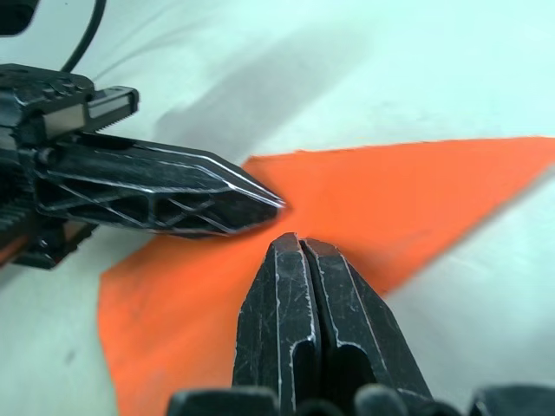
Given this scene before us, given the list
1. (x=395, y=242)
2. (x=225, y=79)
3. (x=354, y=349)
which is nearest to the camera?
(x=354, y=349)

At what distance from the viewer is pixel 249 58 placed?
17.6cm

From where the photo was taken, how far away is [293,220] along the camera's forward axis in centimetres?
11.1

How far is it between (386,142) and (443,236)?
0.148 feet

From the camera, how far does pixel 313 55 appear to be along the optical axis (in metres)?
0.16

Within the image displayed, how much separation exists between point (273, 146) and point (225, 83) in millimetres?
58

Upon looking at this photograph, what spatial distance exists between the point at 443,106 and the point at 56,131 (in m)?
0.13

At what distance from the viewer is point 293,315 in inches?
2.45

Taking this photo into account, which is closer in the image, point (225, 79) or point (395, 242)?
point (395, 242)

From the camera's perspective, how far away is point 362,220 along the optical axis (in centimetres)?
9.9

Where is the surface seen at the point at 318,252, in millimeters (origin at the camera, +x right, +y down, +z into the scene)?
(10, 11, 80)

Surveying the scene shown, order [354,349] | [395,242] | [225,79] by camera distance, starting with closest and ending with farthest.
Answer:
[354,349] < [395,242] < [225,79]

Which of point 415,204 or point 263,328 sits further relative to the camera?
point 415,204

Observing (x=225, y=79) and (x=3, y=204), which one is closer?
(x=3, y=204)

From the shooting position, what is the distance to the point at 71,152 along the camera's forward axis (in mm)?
110

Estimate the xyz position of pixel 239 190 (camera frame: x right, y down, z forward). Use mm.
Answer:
(-12, -5, 111)

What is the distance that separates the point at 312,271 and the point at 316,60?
0.378 feet

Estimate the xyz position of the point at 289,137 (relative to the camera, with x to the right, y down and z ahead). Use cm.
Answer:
(0.5, -2.8, 14.0)

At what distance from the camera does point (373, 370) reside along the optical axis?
0.06 metres

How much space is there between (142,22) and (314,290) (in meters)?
0.24

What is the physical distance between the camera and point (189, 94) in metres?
0.18

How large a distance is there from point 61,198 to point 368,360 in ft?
0.35

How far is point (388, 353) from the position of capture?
0.06m
